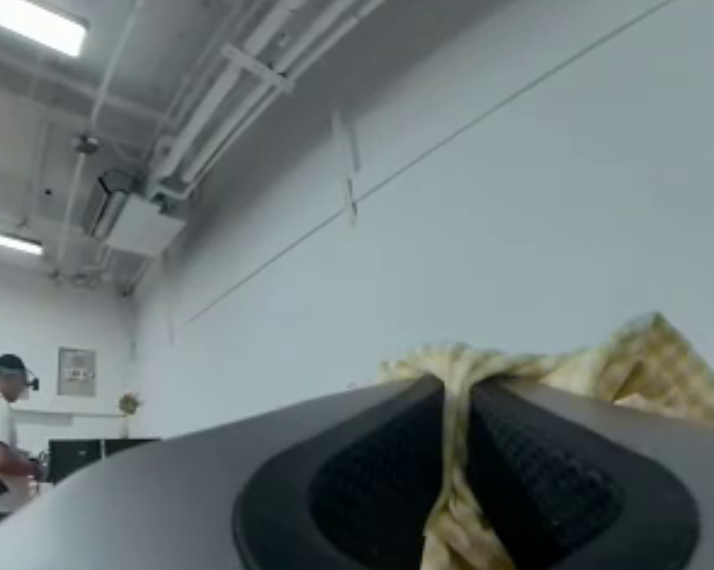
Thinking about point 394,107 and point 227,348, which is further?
point 227,348

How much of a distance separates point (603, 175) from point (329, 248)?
1.244 meters

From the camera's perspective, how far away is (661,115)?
0.721 metres

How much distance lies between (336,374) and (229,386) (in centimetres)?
106.9

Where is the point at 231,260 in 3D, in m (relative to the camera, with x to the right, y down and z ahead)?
(-0.865, -0.149, 2.595)

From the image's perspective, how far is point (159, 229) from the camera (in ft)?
9.890

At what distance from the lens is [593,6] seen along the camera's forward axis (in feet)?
2.827

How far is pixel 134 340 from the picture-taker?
454.3cm

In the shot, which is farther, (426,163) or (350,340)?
(350,340)

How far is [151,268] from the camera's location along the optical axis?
14.128 ft

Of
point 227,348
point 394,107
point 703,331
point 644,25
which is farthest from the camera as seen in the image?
point 227,348

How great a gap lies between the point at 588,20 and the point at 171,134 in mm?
2666

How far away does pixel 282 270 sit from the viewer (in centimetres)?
206.4

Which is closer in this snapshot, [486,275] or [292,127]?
[486,275]

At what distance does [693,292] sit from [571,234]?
0.374 m

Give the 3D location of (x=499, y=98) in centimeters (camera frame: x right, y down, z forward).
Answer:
(49.9, -67.6, 114.5)

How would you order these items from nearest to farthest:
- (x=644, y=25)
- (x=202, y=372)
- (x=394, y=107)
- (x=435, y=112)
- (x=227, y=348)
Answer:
(x=644, y=25) → (x=435, y=112) → (x=394, y=107) → (x=227, y=348) → (x=202, y=372)

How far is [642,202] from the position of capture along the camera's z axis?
778 millimetres

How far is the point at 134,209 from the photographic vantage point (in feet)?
8.964

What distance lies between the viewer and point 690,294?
26.93 inches

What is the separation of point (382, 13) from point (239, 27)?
0.832 meters

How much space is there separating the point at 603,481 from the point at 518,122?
1267 millimetres

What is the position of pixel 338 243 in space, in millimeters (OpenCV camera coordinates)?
(-87, -188, 1723)
